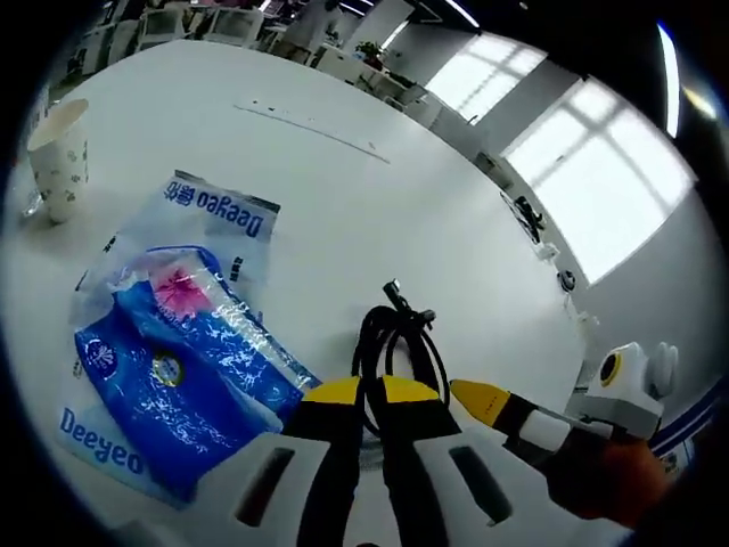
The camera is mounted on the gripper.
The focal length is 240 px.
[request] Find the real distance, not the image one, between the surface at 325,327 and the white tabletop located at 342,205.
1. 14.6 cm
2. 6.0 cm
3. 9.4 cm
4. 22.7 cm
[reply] 1
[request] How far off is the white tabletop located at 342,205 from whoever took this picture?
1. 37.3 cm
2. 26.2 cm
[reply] 2
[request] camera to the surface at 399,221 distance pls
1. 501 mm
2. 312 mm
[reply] 2
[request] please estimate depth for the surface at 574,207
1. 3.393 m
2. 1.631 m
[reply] 2
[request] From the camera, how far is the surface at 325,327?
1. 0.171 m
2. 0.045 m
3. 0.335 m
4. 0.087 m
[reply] 1
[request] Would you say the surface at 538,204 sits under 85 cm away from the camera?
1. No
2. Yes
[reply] 1
